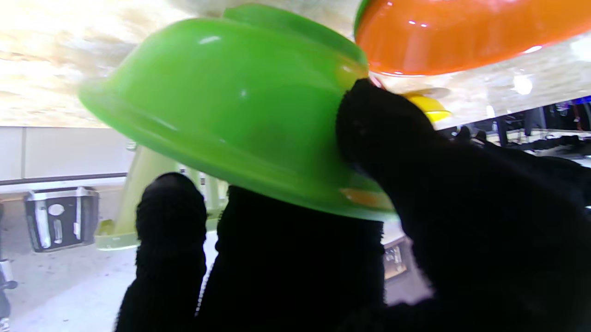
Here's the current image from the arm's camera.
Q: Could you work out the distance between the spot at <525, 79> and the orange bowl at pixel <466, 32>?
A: ~437 millimetres
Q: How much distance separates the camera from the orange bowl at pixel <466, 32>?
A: ~216 millimetres
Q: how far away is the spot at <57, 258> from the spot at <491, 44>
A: ~680 millimetres
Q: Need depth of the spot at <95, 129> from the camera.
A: ~525 millimetres
